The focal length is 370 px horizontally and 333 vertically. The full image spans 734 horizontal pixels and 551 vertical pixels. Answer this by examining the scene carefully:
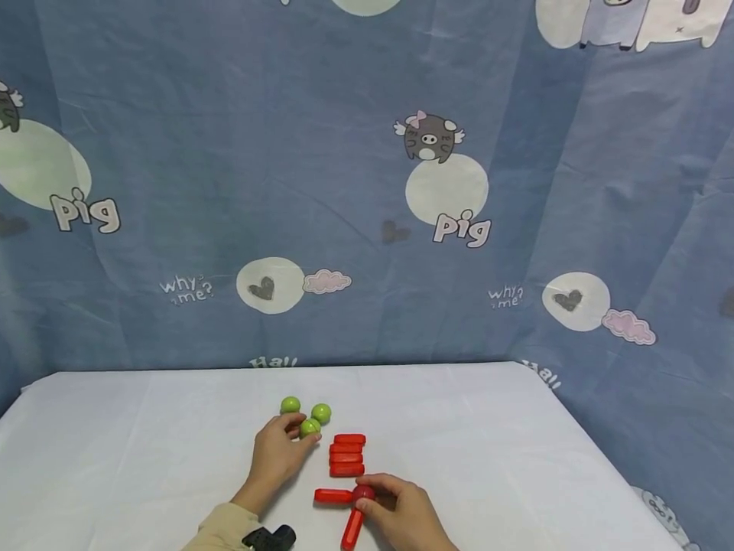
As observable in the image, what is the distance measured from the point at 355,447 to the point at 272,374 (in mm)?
254

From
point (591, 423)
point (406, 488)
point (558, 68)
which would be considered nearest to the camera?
point (406, 488)

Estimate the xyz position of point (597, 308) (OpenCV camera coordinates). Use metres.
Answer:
(0.422, 0.066, 0.698)

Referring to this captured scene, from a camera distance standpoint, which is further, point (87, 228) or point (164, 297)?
point (164, 297)

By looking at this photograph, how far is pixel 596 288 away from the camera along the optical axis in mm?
696

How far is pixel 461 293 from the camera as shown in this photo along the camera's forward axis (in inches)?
30.05

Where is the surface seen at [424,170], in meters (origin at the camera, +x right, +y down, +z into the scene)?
(0.092, -0.189, 0.603)

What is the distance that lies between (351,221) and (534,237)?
35.4 cm

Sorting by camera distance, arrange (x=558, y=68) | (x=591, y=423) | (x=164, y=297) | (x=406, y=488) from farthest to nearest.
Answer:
(x=591, y=423), (x=164, y=297), (x=558, y=68), (x=406, y=488)

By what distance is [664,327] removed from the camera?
59.0 cm

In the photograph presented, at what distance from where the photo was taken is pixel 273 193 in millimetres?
597

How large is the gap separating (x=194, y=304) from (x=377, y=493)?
0.453 metres

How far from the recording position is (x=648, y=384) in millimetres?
608

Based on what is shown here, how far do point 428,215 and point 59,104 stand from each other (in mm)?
558

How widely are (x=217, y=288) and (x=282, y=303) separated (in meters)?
0.120

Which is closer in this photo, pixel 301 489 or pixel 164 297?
pixel 301 489

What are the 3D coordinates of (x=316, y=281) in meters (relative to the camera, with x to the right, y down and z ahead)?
(-0.096, 0.013, 0.699)

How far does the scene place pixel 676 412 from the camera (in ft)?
1.862

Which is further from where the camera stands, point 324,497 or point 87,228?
point 87,228

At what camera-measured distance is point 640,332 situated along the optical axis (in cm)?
62.5

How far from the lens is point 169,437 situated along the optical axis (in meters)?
0.570

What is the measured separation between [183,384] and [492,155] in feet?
2.313

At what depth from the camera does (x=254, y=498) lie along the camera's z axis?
0.457m
